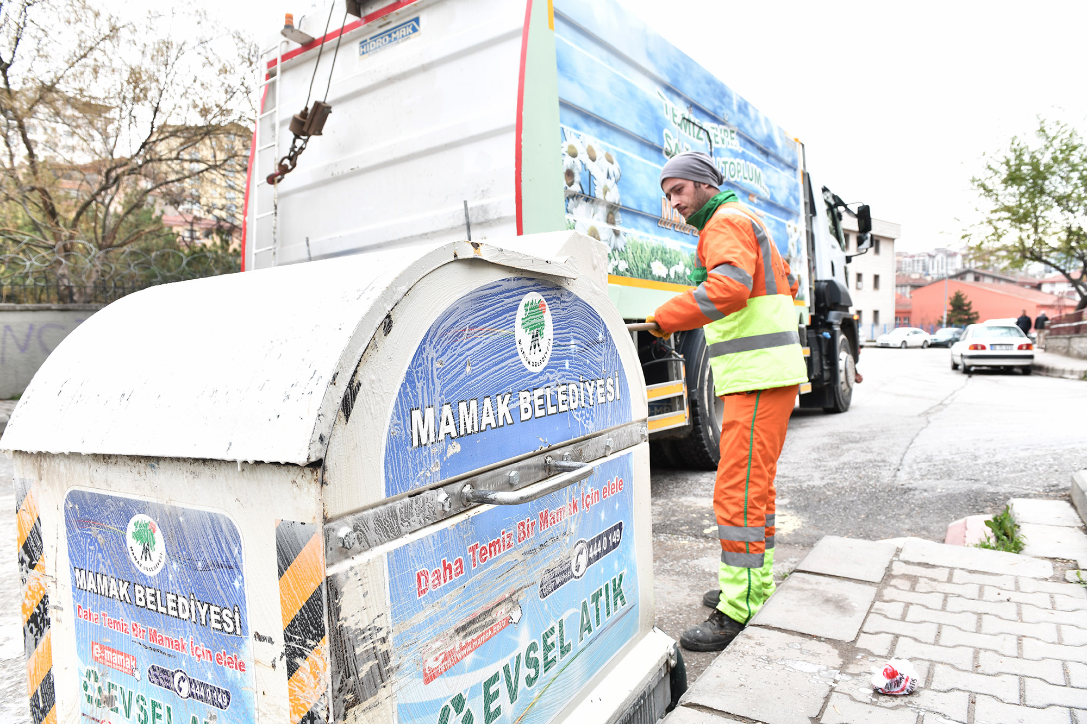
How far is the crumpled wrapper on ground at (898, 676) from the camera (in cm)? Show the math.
Edge pixels: (871, 678), (919, 678)
Actual size ~ 14.0 cm
Size in the image = 919 - 871 = 48 px
Focal length ~ 680 px
Depth = focal length * actual size / size in the image = 680 * 14.0 / 48 = 198.3 cm
